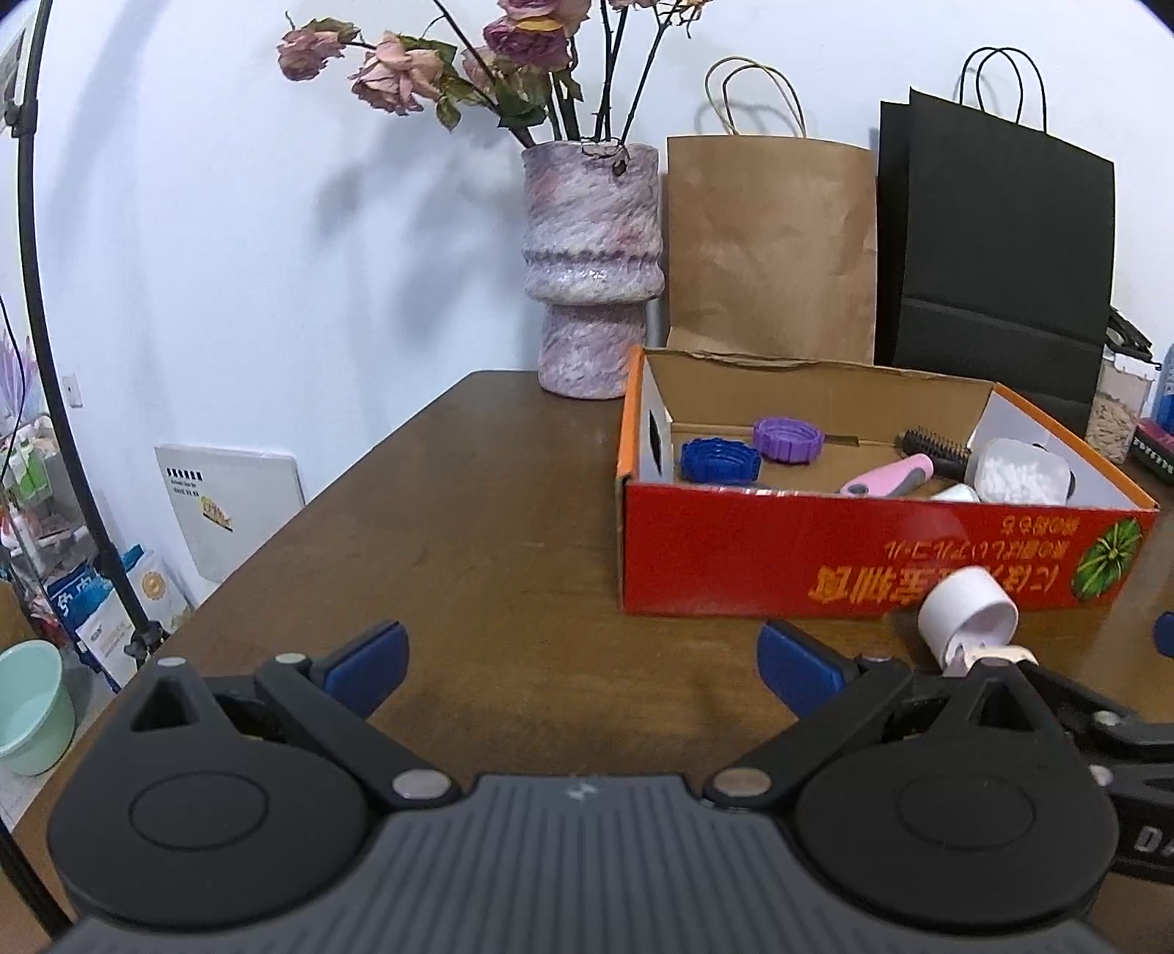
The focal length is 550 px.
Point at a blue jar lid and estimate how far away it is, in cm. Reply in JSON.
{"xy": [711, 459], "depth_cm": 35.2}
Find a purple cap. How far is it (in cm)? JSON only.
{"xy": [780, 439], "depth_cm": 37.9}
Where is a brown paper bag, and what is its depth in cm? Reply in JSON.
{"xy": [772, 220], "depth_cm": 44.7}
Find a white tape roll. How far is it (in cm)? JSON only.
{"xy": [968, 610], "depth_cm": 18.8}
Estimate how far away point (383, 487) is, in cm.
37.1
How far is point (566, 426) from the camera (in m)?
0.461
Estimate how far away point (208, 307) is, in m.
0.694
